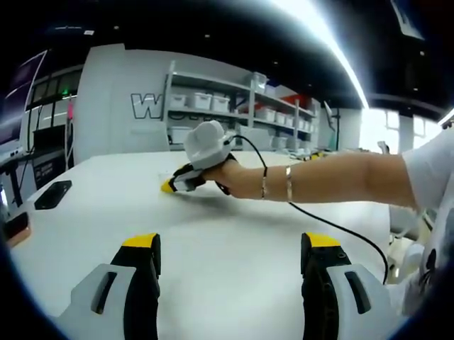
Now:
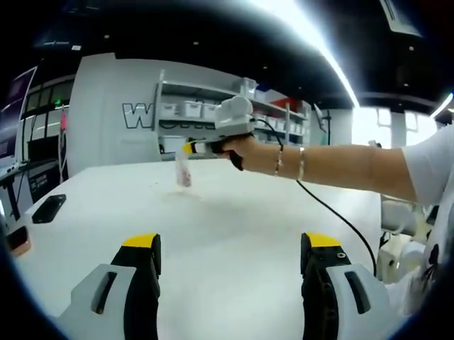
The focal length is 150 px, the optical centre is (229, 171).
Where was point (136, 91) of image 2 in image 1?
[145, 81]
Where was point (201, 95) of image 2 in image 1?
[212, 87]
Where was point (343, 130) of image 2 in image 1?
[352, 131]
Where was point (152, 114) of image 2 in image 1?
[161, 105]
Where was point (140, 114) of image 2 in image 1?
[149, 105]
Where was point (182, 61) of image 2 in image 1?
[193, 54]
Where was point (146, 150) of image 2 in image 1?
[154, 140]
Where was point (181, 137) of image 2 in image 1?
[189, 129]
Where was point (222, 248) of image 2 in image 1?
[239, 238]
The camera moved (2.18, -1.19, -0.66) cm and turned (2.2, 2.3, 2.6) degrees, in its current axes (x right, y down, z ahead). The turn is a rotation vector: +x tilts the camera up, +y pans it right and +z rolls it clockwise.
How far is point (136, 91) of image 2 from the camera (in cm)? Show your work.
Same point in image 1: (145, 81)
Lens distortion: too large to triangulate
Estimated depth ≈ 216.2 cm
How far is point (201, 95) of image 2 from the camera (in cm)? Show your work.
Same point in image 1: (212, 87)
Lens distortion: too large to triangulate
Estimated depth ≈ 262.7 cm
